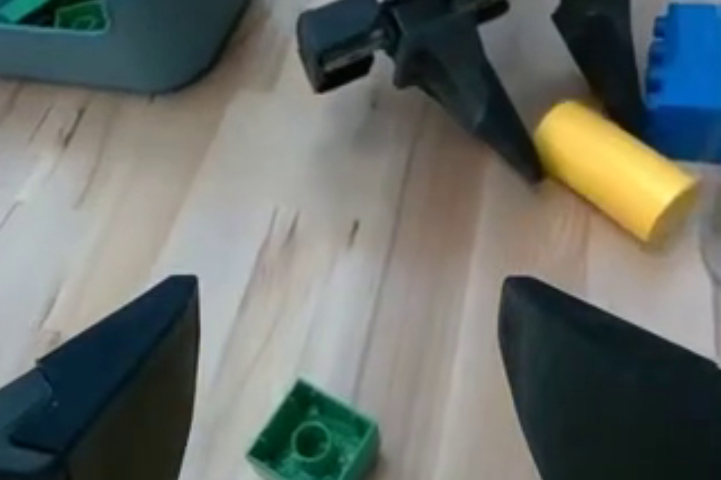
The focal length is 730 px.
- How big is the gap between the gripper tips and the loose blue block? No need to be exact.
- 25 cm
